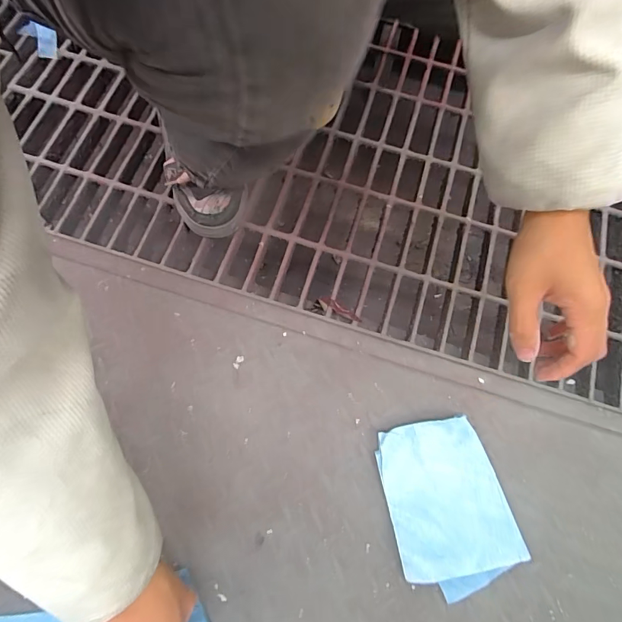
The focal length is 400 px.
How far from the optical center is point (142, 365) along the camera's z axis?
20.09 inches

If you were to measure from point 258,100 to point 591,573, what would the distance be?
1.964 feet

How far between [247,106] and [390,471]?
419mm

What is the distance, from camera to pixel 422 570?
441mm

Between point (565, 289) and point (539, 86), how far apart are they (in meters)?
0.145

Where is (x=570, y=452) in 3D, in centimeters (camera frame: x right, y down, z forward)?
(33.0, 18.0, 51.3)

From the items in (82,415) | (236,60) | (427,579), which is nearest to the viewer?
(236,60)

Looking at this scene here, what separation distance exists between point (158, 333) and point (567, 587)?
0.578m

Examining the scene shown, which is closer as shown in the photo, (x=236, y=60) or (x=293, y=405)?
(x=236, y=60)

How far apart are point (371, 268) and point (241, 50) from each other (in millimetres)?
424

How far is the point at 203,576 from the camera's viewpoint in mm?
438

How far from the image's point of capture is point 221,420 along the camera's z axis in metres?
0.495

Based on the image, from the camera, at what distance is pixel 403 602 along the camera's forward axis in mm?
444

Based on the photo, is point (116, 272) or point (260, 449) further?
point (116, 272)

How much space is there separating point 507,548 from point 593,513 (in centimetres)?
12.2

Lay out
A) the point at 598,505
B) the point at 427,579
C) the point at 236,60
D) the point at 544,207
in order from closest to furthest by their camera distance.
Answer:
the point at 236,60 < the point at 544,207 < the point at 427,579 < the point at 598,505

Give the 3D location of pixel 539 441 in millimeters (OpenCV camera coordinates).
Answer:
(291, 167, 514)

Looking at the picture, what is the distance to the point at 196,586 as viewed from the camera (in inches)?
17.05

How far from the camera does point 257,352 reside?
526mm

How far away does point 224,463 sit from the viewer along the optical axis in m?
0.478

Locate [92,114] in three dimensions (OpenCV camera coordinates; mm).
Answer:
(-353, -317, 632)

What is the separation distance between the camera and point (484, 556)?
0.451 metres

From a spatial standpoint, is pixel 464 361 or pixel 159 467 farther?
pixel 464 361
